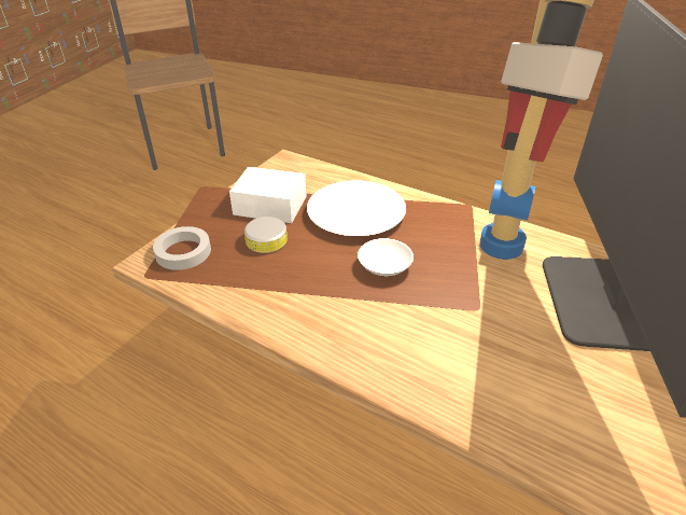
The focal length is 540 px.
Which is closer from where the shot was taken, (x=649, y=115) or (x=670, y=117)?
(x=670, y=117)

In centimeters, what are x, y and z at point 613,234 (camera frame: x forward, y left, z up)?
(93.4, -44.8, 3.9)

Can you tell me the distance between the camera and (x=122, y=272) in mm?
1034

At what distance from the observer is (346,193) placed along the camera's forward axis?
1230mm

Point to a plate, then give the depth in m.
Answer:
(357, 208), 1.192 m

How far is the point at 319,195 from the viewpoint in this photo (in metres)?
1.208

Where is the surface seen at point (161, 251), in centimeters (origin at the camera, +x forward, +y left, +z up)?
(104.4, 35.6, 1.2)

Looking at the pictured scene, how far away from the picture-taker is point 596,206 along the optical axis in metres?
1.015

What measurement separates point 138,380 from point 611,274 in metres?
1.508

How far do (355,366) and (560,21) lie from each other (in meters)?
0.543

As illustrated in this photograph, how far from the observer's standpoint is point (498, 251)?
105.1cm

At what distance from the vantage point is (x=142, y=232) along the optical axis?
8.200ft

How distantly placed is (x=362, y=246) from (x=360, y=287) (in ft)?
0.298

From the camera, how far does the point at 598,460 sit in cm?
74.1

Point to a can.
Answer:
[265,234]

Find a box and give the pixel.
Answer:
(268, 194)

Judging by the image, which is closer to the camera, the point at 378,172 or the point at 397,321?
the point at 397,321

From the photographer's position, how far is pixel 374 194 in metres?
1.224

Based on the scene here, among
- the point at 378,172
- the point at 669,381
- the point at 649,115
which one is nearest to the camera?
the point at 669,381

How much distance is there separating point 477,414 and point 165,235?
2.229 ft
